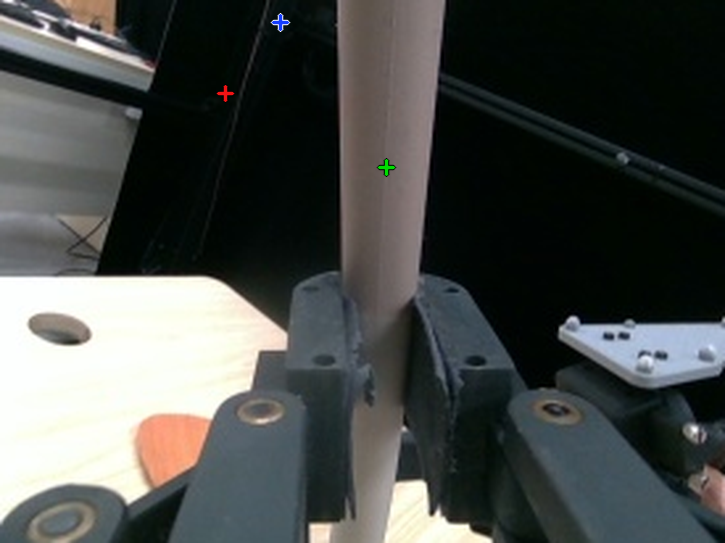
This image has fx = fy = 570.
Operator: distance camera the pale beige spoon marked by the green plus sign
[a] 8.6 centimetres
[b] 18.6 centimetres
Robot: [a] 8.6 centimetres
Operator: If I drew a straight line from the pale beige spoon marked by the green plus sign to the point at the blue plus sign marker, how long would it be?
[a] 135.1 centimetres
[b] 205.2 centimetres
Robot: [a] 135.1 centimetres
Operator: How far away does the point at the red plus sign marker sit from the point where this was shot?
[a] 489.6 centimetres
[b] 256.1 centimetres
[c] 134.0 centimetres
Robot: [c] 134.0 centimetres
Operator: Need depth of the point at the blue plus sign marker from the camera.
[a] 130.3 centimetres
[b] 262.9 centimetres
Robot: [a] 130.3 centimetres
